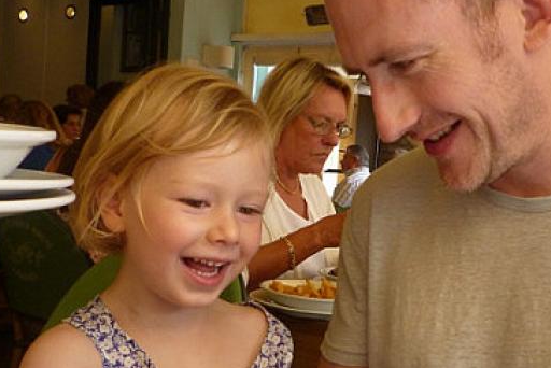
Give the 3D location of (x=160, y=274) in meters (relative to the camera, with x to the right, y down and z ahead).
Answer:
(-0.19, 0.15, 1.31)

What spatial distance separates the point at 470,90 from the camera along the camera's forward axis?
111cm

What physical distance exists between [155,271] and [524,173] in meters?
0.63

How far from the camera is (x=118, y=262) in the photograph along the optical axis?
5.19 ft

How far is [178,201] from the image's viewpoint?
1.31m

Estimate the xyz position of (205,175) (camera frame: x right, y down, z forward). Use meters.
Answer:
(-0.12, -0.01, 1.31)

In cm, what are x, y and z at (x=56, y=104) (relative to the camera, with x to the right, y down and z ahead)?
(-243, -88, 903)

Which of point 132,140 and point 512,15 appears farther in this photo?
point 132,140

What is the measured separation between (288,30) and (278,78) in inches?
256

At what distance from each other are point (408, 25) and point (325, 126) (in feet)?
7.35

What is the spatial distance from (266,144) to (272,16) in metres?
8.67

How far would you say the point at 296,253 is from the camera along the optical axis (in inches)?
112

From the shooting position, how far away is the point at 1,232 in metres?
3.29

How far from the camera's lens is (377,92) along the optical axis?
1172 millimetres

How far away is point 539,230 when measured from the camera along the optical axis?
3.72 ft

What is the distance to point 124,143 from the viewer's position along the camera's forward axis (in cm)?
139

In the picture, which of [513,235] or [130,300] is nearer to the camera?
[513,235]

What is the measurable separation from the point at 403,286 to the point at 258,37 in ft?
28.7

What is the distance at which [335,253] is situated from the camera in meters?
3.48

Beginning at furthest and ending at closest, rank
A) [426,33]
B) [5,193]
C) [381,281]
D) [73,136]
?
1. [73,136]
2. [381,281]
3. [426,33]
4. [5,193]

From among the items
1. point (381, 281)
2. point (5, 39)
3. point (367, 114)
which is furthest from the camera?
point (367, 114)

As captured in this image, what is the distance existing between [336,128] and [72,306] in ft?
6.69

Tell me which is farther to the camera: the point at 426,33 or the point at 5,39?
the point at 5,39
